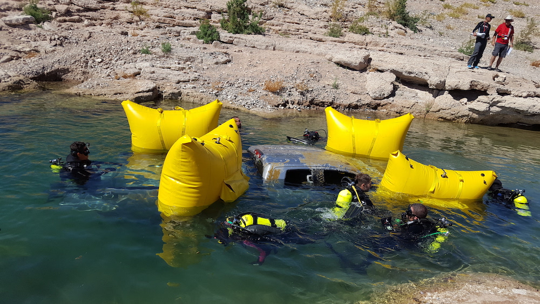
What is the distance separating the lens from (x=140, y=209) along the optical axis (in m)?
5.30

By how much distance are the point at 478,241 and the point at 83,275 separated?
5641 millimetres

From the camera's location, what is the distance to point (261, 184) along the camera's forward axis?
626 centimetres

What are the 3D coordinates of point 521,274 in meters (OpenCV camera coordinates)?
(3.47, 1.69, 4.62)

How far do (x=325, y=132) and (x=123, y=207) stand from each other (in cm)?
660

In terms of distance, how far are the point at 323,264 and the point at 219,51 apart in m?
13.7

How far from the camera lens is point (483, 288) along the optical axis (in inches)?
165

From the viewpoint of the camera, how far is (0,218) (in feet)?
15.8

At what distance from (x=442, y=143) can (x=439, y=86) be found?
4.31 meters

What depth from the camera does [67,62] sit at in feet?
47.1

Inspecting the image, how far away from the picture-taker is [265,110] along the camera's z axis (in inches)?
495

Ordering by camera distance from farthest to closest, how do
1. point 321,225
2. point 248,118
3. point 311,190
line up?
point 248,118 → point 311,190 → point 321,225

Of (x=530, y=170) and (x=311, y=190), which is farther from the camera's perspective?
(x=530, y=170)

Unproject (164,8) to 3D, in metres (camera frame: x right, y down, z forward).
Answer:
(-6.17, -8.41, 19.66)

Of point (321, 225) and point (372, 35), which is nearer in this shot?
point (321, 225)

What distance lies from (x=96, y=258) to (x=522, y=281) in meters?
5.56

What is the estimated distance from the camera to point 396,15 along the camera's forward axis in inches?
830

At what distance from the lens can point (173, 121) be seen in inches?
288

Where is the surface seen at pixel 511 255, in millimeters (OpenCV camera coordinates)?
(3625, 1555, 5016)

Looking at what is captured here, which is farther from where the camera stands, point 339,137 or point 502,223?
point 339,137

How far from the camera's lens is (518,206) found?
6430mm

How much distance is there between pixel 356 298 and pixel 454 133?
10441mm

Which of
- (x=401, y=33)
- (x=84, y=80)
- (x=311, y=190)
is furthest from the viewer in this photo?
(x=401, y=33)
